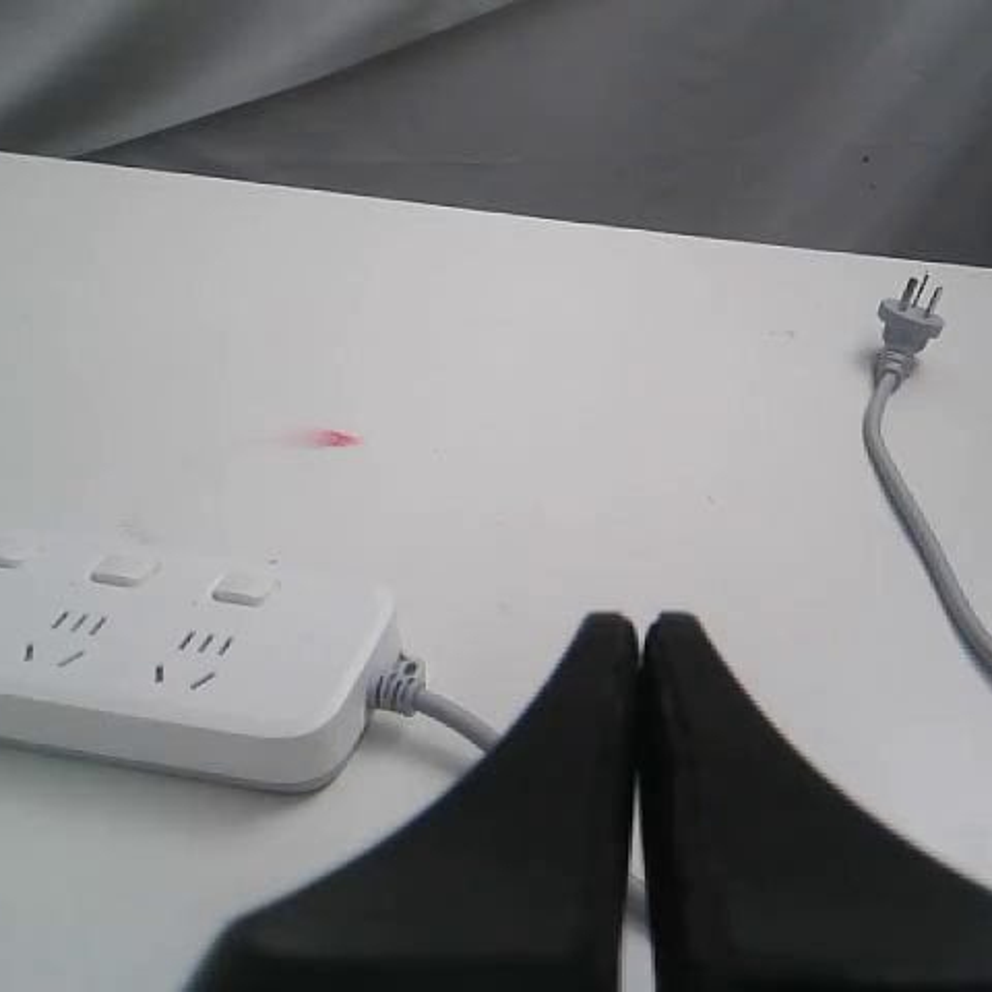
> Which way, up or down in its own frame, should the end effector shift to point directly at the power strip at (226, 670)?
down
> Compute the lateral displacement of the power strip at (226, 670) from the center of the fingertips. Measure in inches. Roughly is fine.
left: 5 in
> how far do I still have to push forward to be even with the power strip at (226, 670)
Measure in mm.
158 mm
